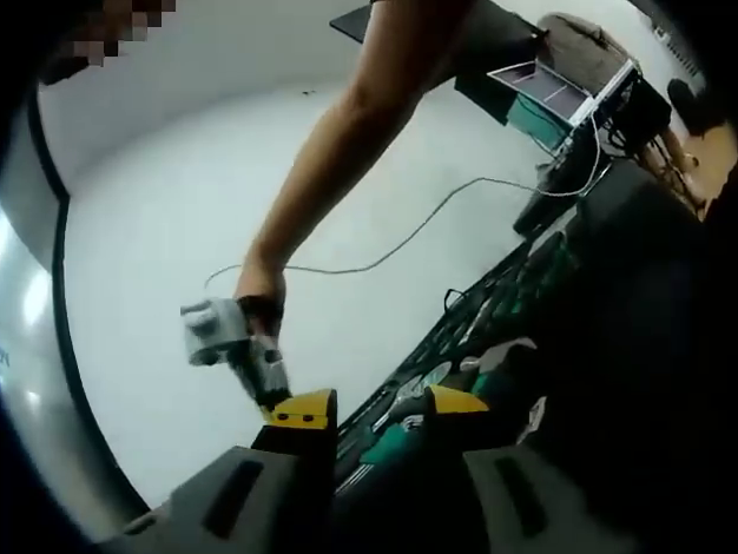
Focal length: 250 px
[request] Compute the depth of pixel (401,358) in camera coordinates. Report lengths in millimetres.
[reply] 677 millimetres
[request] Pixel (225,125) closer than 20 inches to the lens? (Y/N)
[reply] N
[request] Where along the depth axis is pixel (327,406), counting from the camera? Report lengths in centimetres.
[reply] 10.1 centimetres
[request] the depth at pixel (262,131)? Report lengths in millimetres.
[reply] 1018 millimetres
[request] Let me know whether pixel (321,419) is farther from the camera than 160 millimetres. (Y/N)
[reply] N
